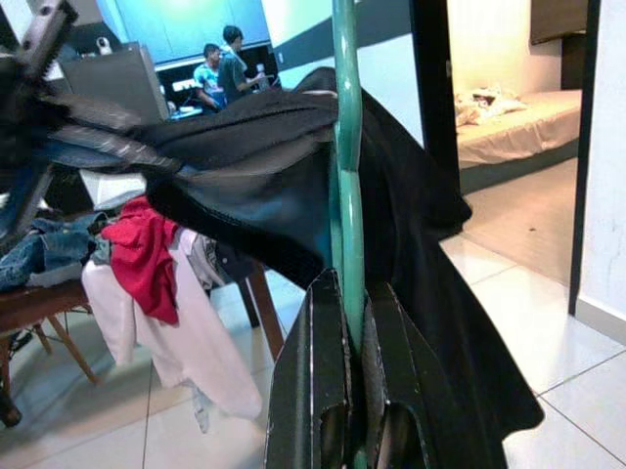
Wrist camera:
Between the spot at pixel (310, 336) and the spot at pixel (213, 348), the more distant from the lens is the spot at pixel (213, 348).
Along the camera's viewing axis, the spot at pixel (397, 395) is 66 mm out.
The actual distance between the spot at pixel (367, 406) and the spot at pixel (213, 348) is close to 796 mm.
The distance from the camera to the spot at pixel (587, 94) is 954 mm.
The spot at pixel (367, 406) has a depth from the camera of 72 mm.
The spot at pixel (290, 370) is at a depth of 70 mm.
